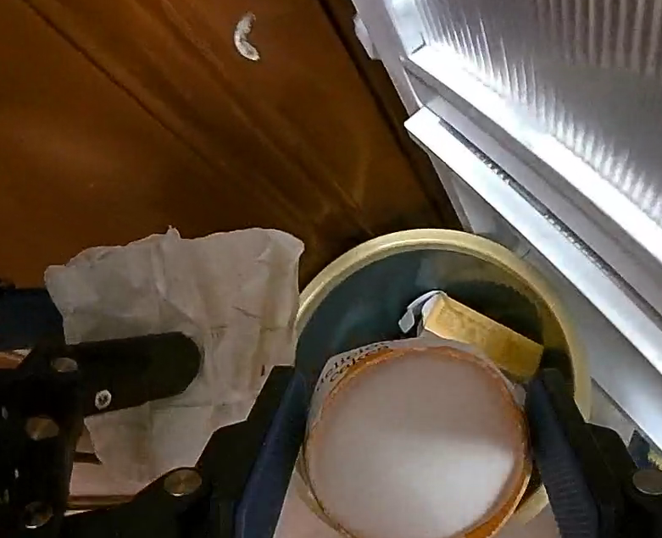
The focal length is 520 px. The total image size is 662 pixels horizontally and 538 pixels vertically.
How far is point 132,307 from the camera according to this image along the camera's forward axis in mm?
146

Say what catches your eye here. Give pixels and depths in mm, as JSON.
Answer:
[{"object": "wad", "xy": [197, 300], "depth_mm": 155}]

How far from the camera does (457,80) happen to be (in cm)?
20.1

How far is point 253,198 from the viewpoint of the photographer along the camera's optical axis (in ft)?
1.122

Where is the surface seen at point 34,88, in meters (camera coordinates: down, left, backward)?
(-0.079, 0.138, -0.203)

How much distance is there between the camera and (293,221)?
1.256ft

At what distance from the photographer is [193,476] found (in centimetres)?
8.0

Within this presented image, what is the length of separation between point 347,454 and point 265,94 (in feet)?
0.747

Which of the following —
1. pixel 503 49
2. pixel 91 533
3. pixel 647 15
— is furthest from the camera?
pixel 503 49

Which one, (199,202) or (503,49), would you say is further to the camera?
(199,202)

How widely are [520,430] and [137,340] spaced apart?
0.098 m

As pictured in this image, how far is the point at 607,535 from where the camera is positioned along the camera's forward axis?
64 mm

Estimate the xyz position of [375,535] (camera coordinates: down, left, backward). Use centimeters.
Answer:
(5.6, -0.8, -10.0)

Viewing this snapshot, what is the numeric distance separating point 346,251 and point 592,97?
317 mm

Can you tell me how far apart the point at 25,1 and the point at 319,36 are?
0.523 feet

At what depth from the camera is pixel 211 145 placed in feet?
0.950

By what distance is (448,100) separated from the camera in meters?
0.214

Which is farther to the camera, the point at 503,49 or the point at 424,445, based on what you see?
the point at 503,49
